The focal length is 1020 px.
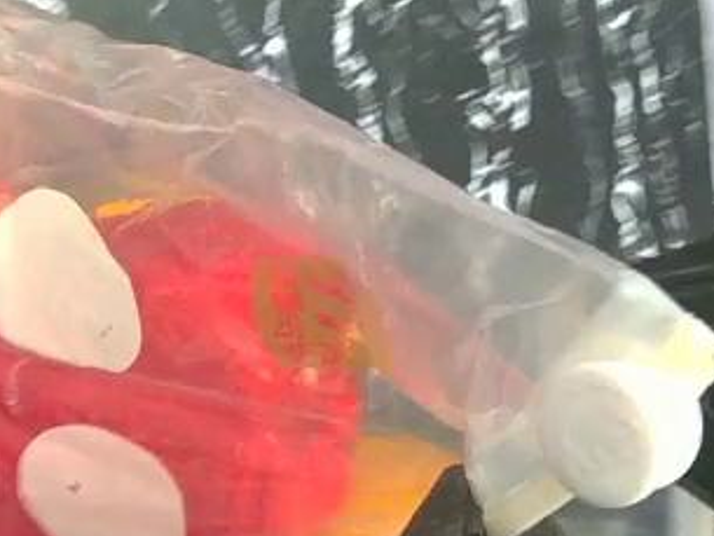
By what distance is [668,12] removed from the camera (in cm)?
69.1

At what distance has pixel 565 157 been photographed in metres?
0.62

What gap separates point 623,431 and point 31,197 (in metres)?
0.11

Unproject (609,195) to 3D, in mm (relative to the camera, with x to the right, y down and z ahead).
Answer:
(165, -47, 648)

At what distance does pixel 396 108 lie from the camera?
0.53 metres

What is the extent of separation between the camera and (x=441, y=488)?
0.436ft

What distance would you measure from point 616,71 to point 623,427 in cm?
57.6

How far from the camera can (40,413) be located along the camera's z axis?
184mm

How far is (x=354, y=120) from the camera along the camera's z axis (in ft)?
1.66

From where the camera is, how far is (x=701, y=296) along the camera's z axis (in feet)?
0.63

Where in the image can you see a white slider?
(621,429)

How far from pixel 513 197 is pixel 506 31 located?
93 mm

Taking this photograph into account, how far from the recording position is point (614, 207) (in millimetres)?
651

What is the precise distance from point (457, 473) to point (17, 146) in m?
0.10

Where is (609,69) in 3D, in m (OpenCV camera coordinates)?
(0.163, -0.127, 0.647)
